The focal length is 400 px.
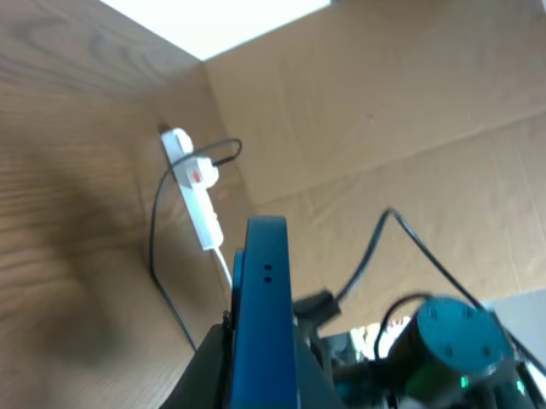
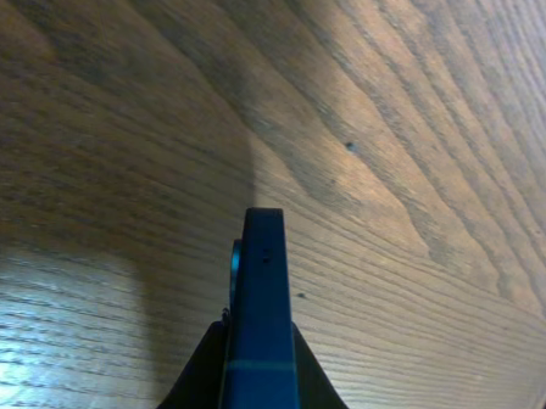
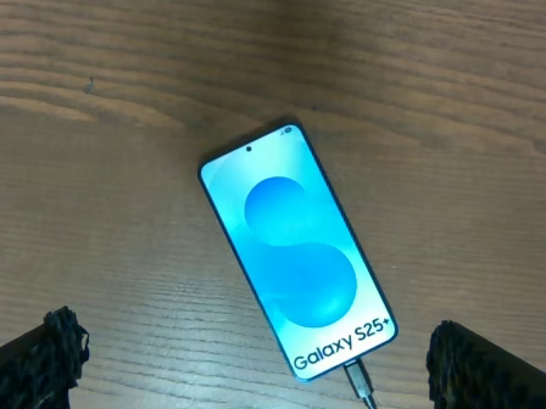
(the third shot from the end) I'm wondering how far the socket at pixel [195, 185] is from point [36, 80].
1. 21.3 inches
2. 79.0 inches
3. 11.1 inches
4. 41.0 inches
3

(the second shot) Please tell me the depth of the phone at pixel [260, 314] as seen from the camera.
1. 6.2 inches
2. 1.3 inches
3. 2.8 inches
3

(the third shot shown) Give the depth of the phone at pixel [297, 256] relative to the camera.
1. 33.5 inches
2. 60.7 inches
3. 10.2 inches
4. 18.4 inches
3

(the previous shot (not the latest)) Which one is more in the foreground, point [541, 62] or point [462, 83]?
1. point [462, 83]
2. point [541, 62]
1

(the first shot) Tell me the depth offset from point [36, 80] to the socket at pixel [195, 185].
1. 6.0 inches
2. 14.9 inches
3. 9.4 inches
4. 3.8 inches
3

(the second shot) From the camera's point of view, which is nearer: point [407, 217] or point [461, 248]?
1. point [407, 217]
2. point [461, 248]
1

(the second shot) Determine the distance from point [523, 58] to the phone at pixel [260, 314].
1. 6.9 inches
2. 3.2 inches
1

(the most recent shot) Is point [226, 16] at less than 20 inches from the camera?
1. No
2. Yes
2

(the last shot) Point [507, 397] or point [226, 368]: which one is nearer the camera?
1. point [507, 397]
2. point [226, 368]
1

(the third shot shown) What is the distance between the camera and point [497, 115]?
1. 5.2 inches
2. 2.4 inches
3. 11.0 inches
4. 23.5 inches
3

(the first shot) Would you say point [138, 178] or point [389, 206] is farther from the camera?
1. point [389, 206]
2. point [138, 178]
1

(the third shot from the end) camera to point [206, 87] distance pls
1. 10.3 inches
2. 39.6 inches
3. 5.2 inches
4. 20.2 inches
2

